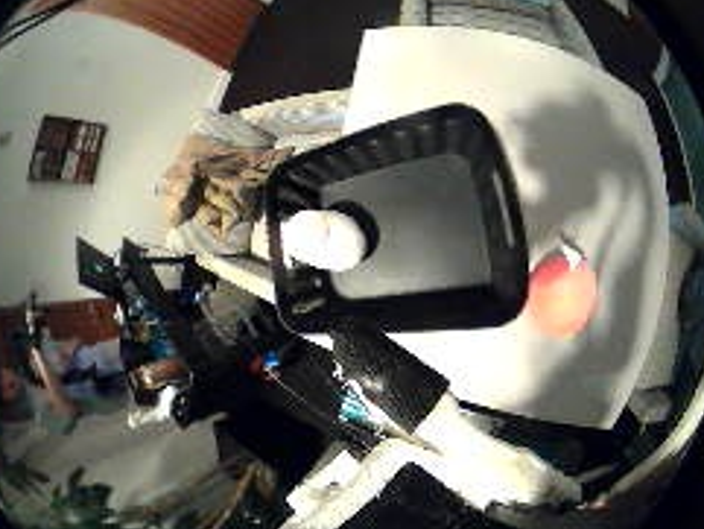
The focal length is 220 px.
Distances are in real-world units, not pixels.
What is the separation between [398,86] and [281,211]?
1.220ft

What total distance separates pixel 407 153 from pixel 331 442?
1.71m

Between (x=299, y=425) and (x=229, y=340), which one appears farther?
(x=299, y=425)

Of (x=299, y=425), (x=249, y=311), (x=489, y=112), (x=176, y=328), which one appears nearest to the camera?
(x=489, y=112)

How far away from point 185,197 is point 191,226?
157 mm

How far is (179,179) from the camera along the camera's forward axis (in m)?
0.63

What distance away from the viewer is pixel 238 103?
1.69 metres

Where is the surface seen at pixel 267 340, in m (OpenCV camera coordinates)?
(-0.369, 0.338, 0.894)

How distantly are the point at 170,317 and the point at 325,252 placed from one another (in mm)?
783

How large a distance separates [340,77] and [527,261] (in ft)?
5.64

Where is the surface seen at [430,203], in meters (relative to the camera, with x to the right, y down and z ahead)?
(0.142, -0.109, 0.379)

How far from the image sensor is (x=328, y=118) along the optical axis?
0.75 metres

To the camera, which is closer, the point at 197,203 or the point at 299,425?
the point at 197,203

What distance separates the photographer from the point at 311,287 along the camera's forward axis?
0.44 meters

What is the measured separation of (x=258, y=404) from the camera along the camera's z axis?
1.40 meters

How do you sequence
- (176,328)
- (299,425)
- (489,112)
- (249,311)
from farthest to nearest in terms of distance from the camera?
(299,425) → (249,311) → (176,328) → (489,112)

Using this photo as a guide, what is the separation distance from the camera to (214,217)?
760 millimetres

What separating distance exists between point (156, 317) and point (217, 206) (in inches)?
20.03

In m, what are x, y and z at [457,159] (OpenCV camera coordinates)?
(0.193, -0.188, 0.358)

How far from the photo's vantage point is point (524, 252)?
222 millimetres

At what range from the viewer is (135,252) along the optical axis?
2.758 ft

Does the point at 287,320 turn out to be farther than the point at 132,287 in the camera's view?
No

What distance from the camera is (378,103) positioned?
41.1 cm
